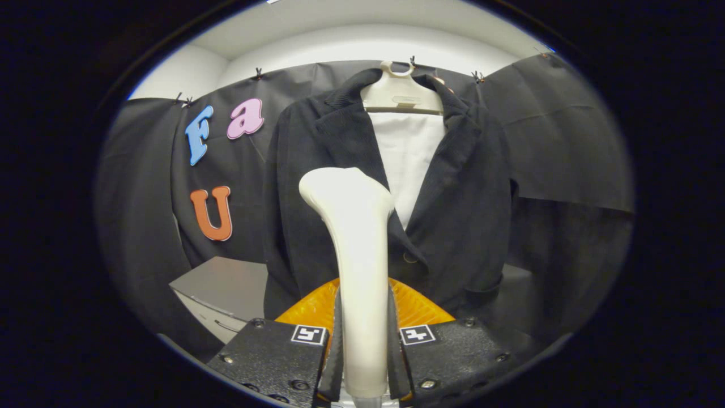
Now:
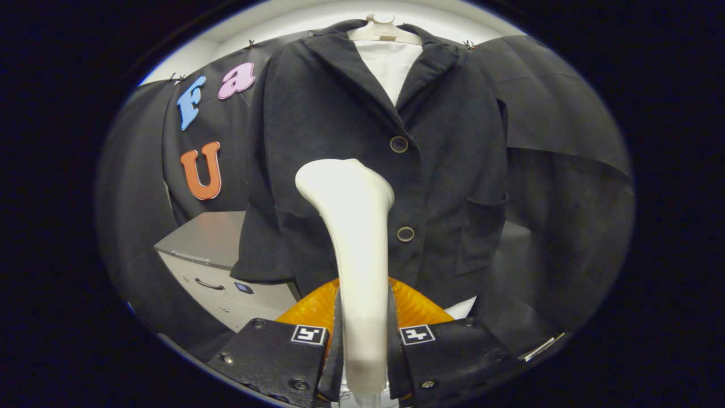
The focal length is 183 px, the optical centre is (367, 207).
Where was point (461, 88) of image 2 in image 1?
[479, 177]
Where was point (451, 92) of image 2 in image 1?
[468, 186]
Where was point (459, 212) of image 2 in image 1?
[459, 299]
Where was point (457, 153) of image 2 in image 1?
[465, 254]
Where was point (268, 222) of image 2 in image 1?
[290, 298]
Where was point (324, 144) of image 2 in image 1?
hidden
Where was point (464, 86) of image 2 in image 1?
[482, 173]
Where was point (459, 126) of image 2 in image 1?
[470, 226]
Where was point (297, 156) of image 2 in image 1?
[319, 265]
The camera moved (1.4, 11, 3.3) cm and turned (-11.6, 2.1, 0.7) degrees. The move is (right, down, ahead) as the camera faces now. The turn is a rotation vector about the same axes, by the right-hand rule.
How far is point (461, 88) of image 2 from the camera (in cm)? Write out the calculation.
Same point in image 1: (479, 177)
Lens distortion: too large to triangulate
Depth ≈ 19.1 cm
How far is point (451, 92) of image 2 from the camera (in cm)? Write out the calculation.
Same point in image 1: (468, 186)
Lens distortion: too large to triangulate
Depth ≈ 19.3 cm
